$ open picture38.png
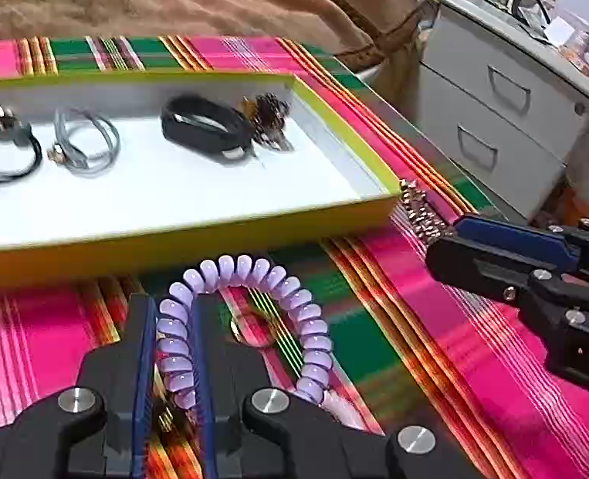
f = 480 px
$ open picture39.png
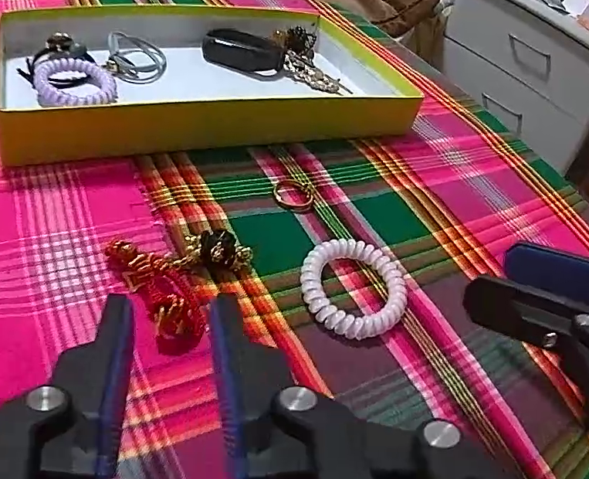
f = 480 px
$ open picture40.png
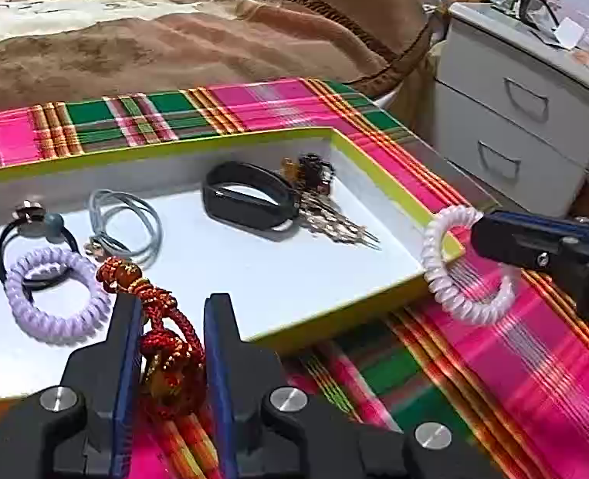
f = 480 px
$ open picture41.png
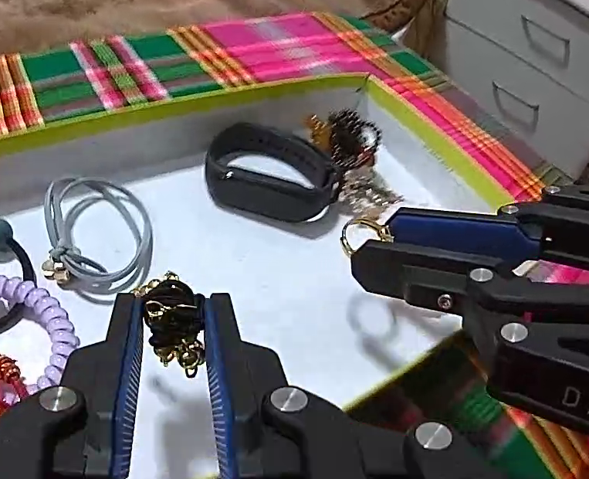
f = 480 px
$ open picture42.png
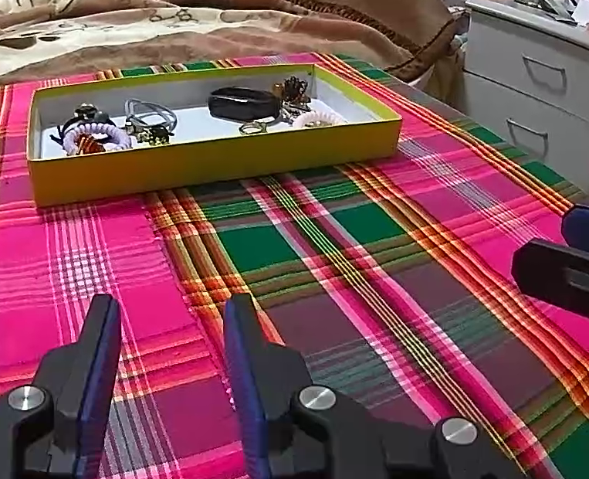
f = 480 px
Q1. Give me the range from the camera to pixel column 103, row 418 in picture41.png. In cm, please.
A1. 7.3cm

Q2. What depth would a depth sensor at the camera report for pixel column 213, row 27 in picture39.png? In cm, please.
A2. 36.1cm

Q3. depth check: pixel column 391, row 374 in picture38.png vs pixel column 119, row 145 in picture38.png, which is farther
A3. pixel column 119, row 145 in picture38.png

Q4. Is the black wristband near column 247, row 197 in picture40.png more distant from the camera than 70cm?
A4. no

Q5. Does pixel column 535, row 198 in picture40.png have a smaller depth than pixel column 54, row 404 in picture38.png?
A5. no

